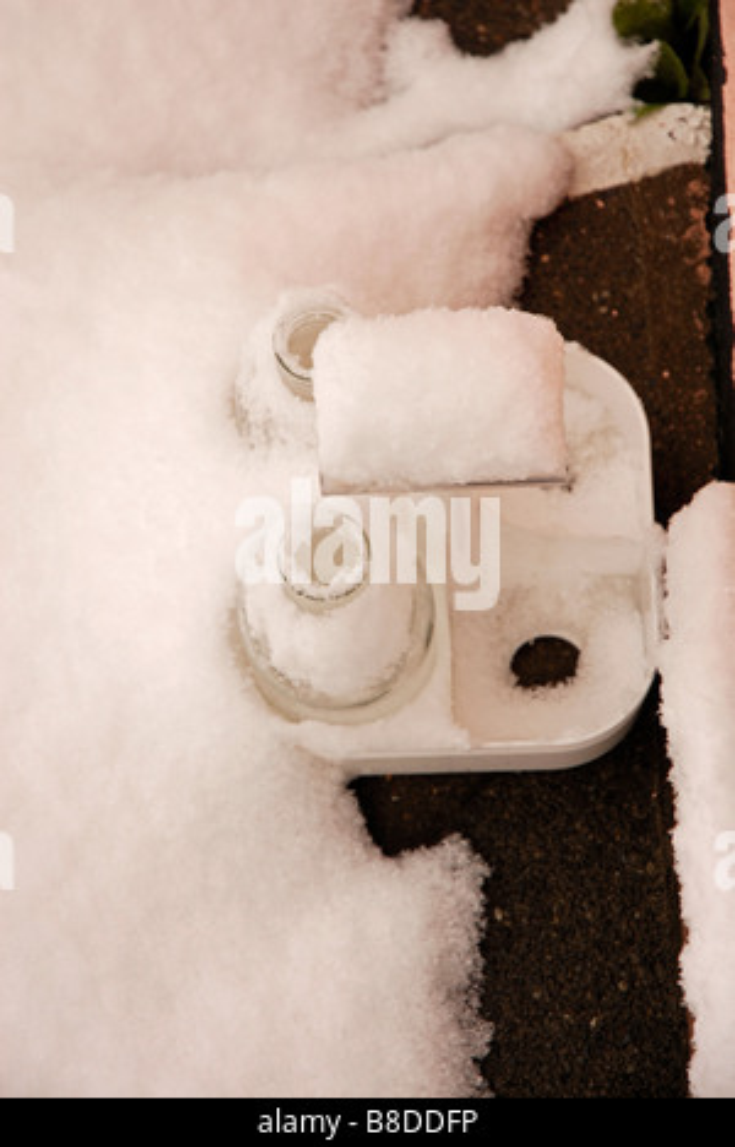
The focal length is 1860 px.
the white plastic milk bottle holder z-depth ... 31 in.
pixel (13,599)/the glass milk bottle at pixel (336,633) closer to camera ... The glass milk bottle at pixel (336,633).
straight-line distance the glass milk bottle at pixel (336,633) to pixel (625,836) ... 7 in.
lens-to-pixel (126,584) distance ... 31 in.
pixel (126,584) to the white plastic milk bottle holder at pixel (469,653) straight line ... 6 in.
